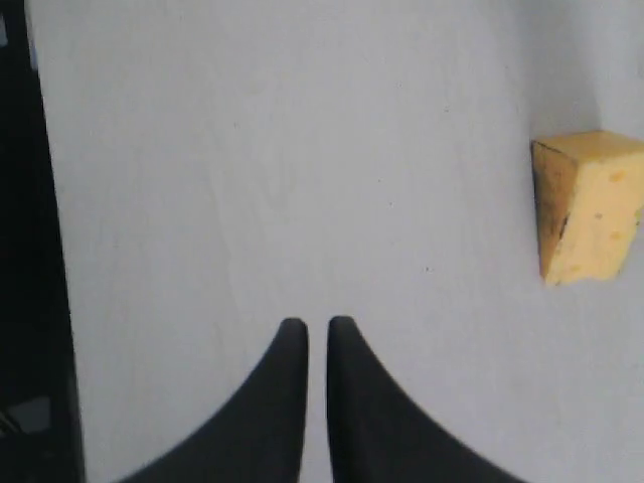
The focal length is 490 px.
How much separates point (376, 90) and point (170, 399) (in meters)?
0.192

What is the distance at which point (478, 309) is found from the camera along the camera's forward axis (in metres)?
0.246

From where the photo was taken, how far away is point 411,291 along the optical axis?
0.818 feet

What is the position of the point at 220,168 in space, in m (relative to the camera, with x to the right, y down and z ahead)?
(-0.052, -0.027, 0.260)

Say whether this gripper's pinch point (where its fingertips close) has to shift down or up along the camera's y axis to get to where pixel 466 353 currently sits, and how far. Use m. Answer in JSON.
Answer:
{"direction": "down", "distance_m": 0.034}

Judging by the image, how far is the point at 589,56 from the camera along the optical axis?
0.243 metres

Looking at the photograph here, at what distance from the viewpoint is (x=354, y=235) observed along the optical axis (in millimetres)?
252

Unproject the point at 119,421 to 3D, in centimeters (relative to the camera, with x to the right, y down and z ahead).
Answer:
(-10.5, 10.5, 26.2)

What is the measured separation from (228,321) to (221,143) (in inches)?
3.66

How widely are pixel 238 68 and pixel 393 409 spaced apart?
0.218 m

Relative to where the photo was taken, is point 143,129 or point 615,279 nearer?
point 615,279

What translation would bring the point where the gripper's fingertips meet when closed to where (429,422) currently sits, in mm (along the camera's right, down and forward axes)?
(17, -1, -45)

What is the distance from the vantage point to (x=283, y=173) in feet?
0.842

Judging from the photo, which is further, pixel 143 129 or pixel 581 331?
pixel 143 129

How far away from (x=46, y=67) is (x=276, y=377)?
9.95 inches

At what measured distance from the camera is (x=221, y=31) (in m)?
0.261

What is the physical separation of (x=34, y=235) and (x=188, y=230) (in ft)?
0.277

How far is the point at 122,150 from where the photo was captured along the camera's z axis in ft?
0.869

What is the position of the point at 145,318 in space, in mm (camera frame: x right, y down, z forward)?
(-92, 51, 262)

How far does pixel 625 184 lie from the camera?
20.1 centimetres

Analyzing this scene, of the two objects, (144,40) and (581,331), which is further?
(144,40)

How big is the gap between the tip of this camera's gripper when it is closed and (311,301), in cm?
13.4

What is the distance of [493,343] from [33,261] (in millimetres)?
243

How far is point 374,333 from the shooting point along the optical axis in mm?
251

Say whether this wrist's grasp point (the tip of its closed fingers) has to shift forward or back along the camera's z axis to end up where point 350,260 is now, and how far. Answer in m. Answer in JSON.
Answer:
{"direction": "forward", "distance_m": 0.132}
